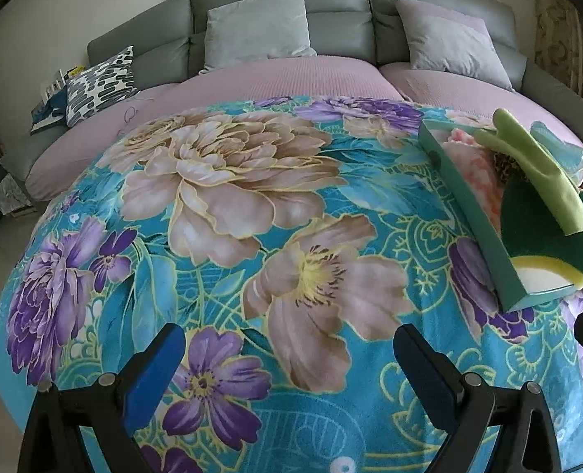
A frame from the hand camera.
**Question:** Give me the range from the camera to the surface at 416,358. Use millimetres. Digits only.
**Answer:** 80

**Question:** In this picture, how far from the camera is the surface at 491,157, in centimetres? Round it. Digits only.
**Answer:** 18

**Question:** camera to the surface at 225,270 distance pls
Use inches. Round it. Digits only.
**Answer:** 7

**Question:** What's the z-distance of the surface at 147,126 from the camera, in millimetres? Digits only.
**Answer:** 417

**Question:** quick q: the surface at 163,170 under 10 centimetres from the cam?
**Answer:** no

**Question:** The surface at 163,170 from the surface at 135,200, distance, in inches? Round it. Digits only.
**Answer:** 2

